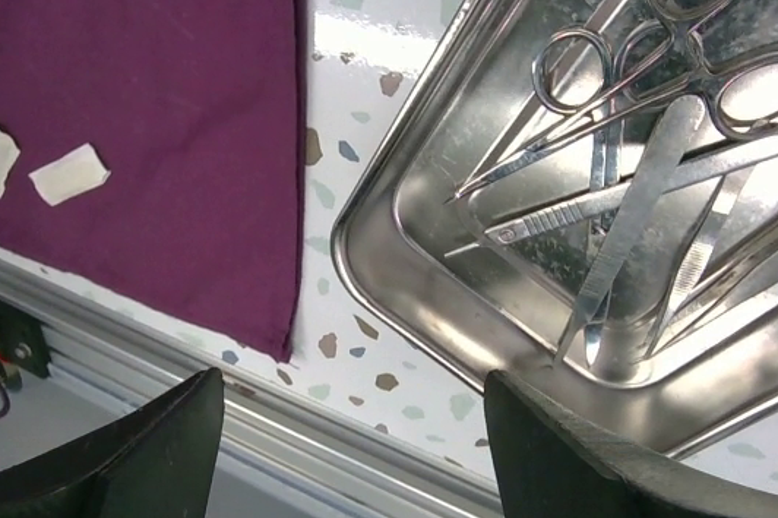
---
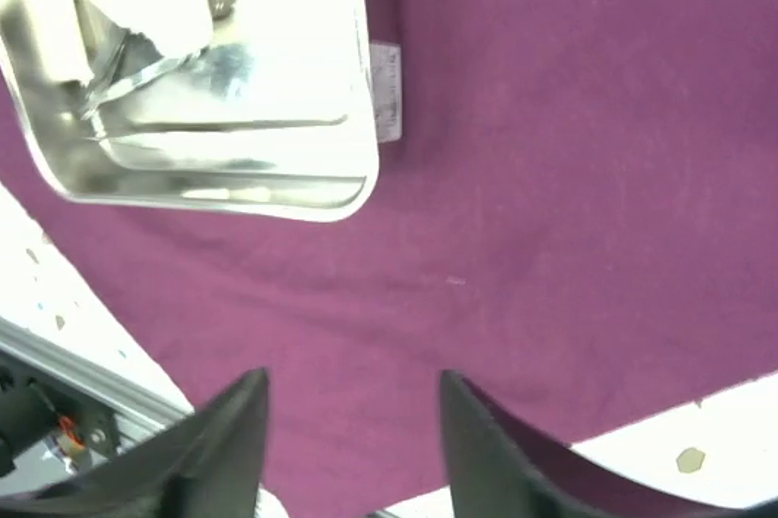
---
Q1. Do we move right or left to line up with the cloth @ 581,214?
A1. Right for the cloth @ 581,214.

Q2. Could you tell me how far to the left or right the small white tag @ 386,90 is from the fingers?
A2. Estimate: 1.3 cm right.

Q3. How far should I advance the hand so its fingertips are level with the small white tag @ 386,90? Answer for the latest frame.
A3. About 14.8 cm.

